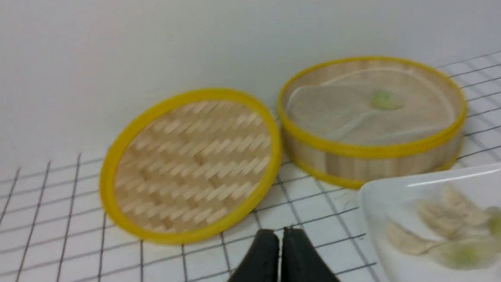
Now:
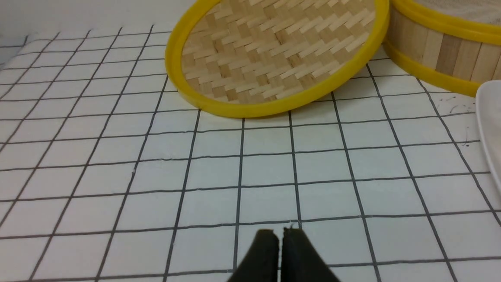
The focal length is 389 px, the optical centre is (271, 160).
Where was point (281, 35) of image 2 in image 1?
[199, 157]
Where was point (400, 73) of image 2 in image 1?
[301, 175]
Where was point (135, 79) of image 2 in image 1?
[75, 218]
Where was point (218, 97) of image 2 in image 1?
[156, 227]
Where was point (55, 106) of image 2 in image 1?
[6, 261]
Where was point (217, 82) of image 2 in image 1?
[151, 211]
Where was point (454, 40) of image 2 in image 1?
[333, 156]
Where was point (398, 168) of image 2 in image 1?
hidden
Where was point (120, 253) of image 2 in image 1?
out of view
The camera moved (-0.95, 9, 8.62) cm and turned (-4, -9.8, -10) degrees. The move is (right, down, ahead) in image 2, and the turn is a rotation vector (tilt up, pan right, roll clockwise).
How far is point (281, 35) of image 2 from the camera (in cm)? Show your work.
Same point in image 1: (199, 157)
Lens distortion: small
With the camera's turn undone = (199, 157) rotated by (4, 9.8, 10) degrees = (270, 124)
Parallax in y = 124 − 35 = 89 px
Pixels from centre = 124 − 160 = -36 px
Depth = (focal length × move down − pixels from centre × move ahead) ÷ parallax = (389 × 9 − (-36) × 8.62) ÷ 89 = (3501 − (-310.32)) ÷ 89 = 3811.32 ÷ 89 = 42.8 cm
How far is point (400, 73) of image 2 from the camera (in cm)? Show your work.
Same point in image 1: (301, 175)
Lens distortion: small
With the camera's turn undone = (301, 175) rotated by (4, 9.8, 10) degrees = (368, 159)
Parallax in y = 159 − 73 = 86 px
Pixels from centre = 159 − 160 = -1 px
Depth = (focal length × move down − pixels from centre × move ahead) ÷ parallax = (389 × 9 − (-1) × 8.62) ÷ 86 = (3501 − (-8.62)) ÷ 86 = 3509.62 ÷ 86 = 40.8 cm
